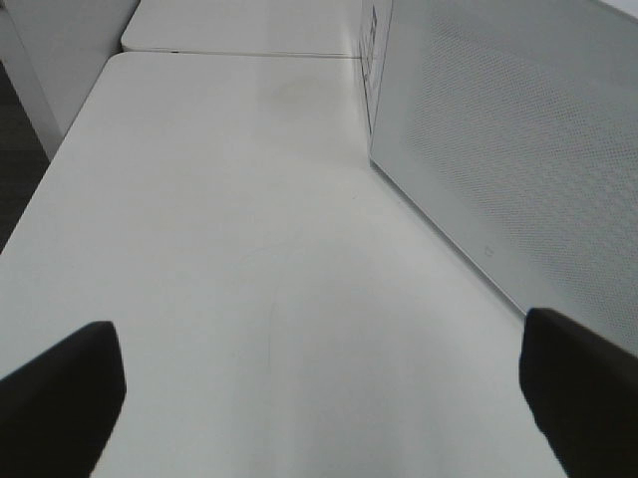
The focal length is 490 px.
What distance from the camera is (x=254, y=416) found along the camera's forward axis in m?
0.35

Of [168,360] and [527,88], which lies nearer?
[527,88]

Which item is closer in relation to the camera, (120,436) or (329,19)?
(120,436)

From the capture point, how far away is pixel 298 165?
0.54m

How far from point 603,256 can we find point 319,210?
0.837 ft

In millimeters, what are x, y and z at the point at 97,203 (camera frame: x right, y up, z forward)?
(-218, 14, 491)

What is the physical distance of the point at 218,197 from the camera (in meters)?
0.50

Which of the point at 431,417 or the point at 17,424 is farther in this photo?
the point at 431,417

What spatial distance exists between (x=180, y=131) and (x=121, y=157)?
0.242ft

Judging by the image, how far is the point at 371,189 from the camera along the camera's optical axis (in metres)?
0.52

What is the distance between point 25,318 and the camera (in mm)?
400

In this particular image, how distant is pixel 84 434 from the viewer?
0.10 meters

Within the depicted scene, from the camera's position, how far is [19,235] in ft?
1.51

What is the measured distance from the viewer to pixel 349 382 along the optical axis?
37.3 cm

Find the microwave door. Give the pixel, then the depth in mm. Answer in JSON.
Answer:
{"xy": [518, 149], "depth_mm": 353}

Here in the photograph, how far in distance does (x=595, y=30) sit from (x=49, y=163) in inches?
22.02

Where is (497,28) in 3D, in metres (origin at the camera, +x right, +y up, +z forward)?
(0.122, 0.127, 0.334)

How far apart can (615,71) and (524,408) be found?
0.24 meters
